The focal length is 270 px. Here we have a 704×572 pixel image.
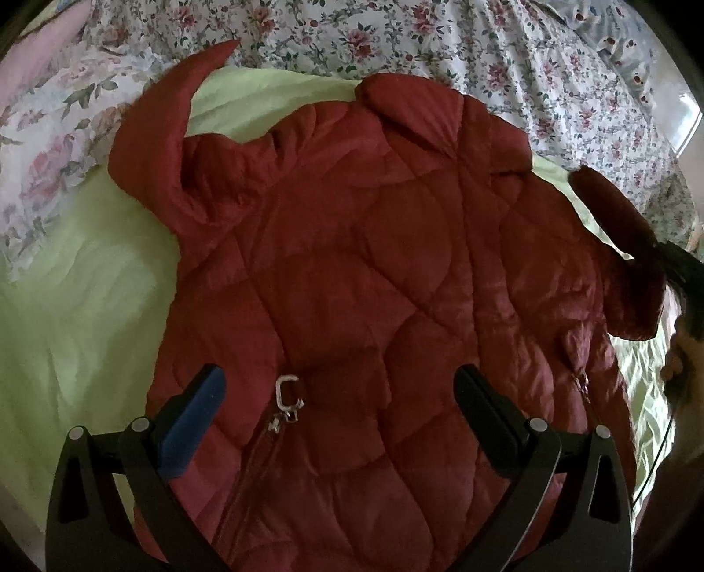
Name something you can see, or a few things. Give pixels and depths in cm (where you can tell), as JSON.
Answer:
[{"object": "floral bedcover", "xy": [440, 49]}, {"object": "pink pillow", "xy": [40, 57]}, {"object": "light green sheet", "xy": [79, 317]}, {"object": "red quilted jacket", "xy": [361, 282], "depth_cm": 19.2}]

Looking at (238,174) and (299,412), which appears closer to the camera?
(299,412)

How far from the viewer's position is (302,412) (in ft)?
0.507

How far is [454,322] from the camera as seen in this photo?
19.8 centimetres

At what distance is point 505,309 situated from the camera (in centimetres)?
21.5

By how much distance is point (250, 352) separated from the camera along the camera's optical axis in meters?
0.164

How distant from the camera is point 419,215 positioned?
8.98 inches

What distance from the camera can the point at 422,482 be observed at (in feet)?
0.462

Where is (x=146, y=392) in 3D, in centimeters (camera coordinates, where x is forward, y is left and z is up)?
(16.0, 15.0, -8.2)

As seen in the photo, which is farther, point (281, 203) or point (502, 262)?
point (502, 262)

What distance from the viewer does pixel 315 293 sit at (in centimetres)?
18.3

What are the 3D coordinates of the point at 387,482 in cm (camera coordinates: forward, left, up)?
(13.9, -3.1, -12.4)

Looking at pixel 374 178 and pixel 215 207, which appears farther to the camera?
pixel 374 178

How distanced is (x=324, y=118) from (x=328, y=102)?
1.66 inches

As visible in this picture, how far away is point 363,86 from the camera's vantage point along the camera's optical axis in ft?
0.828

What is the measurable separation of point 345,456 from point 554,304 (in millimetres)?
243

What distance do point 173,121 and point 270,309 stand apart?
0.575ft

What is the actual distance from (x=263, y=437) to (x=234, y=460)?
0.026 m
